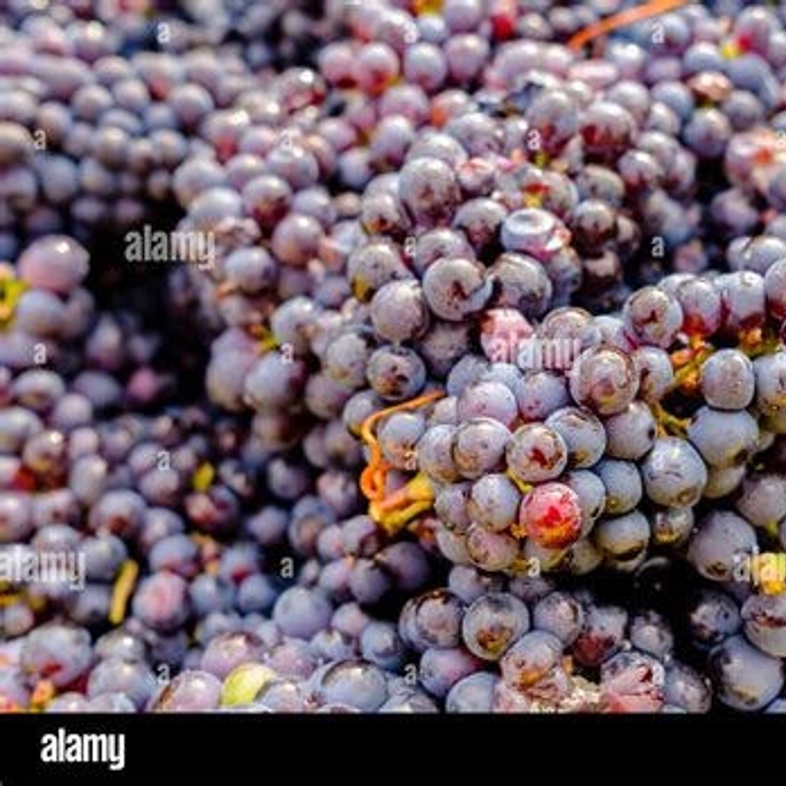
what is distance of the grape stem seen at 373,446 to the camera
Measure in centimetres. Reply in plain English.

Looks like 37.2 centimetres.

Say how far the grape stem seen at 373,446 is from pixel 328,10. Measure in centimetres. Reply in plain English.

Somewhere around 14.5 centimetres.

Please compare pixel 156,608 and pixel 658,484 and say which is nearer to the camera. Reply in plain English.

pixel 658,484

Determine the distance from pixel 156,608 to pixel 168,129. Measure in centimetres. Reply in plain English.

Looks like 11.6 centimetres.

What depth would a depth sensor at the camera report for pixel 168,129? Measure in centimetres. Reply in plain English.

That's 43.8 centimetres.

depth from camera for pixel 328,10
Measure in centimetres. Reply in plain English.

It's 46.6 centimetres away.

